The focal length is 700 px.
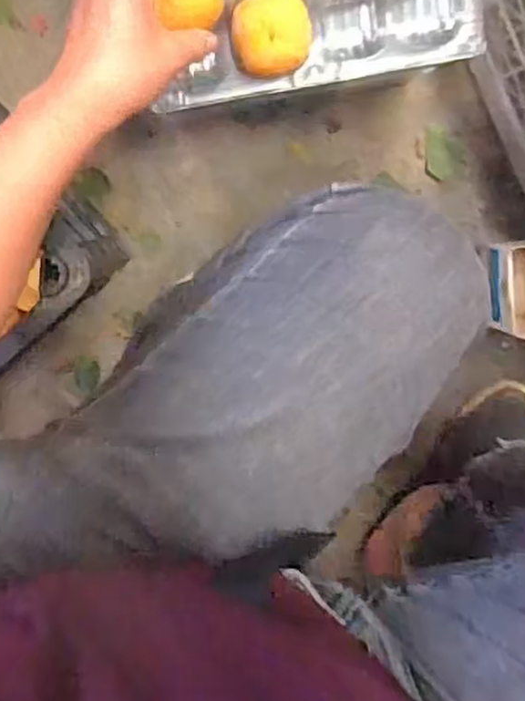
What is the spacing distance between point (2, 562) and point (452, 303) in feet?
0.971

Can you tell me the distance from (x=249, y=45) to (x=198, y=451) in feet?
0.967

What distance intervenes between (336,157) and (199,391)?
0.402m

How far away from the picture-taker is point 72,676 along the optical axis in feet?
0.729

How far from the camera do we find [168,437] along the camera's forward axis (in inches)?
15.79

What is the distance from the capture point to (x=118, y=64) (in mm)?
378

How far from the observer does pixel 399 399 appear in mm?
415

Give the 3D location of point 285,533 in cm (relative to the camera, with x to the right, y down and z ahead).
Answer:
(1.1, 10.1, 42.3)

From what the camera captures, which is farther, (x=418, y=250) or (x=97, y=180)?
(x=97, y=180)

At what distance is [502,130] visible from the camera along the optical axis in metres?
0.714

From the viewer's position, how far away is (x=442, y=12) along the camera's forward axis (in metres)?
0.536

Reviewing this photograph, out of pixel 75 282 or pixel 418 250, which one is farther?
pixel 75 282

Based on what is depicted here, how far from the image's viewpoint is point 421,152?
2.370ft

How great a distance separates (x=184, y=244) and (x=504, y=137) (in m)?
0.338

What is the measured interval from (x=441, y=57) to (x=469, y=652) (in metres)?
0.411

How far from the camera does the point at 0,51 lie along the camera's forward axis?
654 millimetres

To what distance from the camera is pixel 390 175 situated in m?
0.730

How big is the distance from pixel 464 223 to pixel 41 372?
1.524 feet

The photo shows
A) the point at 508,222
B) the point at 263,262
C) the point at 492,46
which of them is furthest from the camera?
the point at 508,222

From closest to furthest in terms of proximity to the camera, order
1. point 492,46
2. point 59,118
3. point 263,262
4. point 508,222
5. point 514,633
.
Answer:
point 59,118
point 263,262
point 514,633
point 492,46
point 508,222

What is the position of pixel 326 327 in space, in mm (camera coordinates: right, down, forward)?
(33, -14, 386)

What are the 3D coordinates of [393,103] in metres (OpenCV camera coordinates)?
(0.131, -0.251, 0.703)

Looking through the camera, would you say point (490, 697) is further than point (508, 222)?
No
